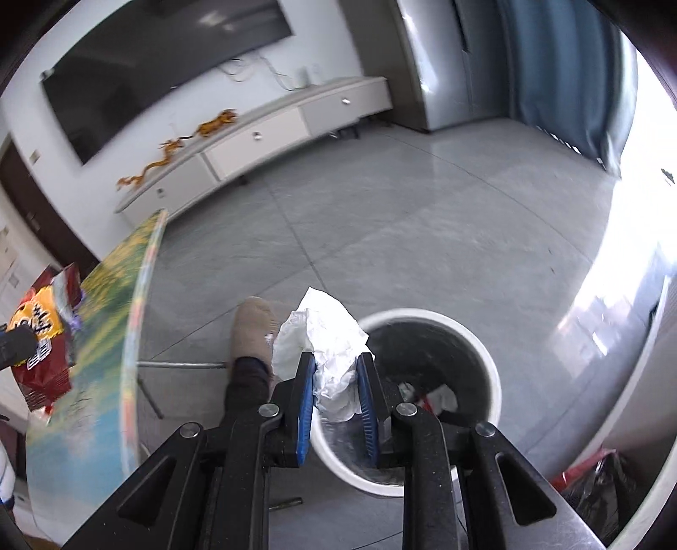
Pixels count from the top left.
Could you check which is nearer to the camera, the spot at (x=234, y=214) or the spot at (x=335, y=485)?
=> the spot at (x=335, y=485)
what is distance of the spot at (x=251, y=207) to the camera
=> 124.8 cm
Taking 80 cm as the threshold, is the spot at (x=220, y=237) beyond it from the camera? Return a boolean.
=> true
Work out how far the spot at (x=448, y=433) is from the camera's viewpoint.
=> 7.0 cm
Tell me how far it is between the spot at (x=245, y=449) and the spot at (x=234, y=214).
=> 138.8 cm
